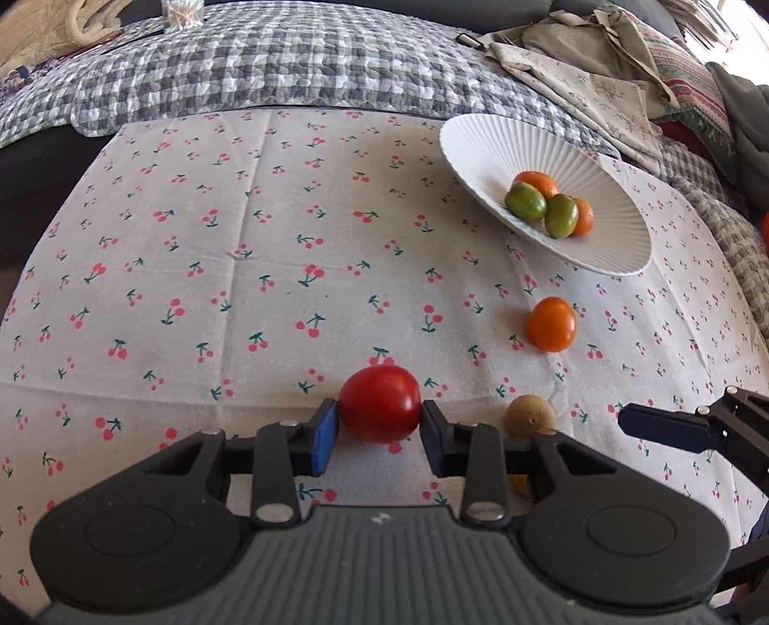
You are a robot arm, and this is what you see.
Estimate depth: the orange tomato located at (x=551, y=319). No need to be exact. 8 in.
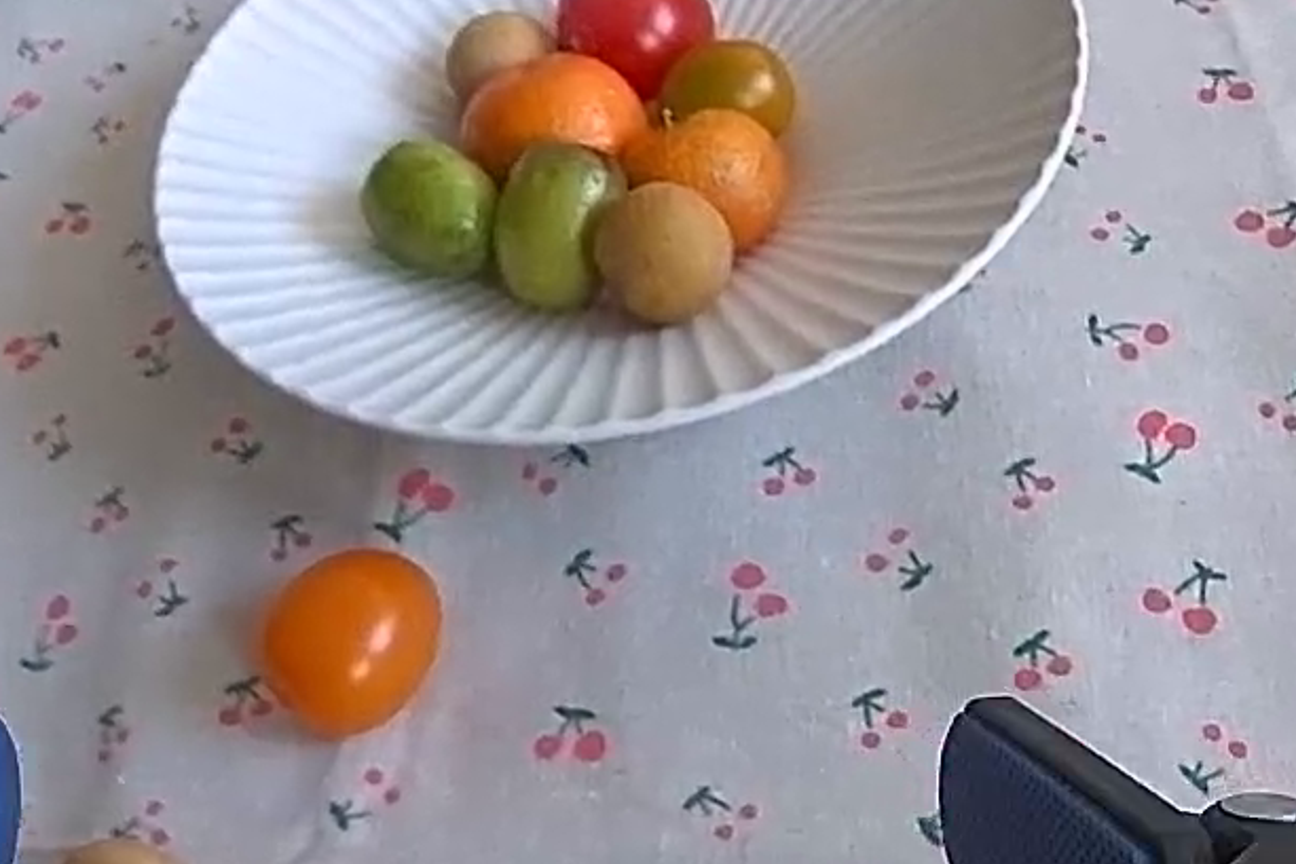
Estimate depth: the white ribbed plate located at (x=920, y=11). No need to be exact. 14 in.
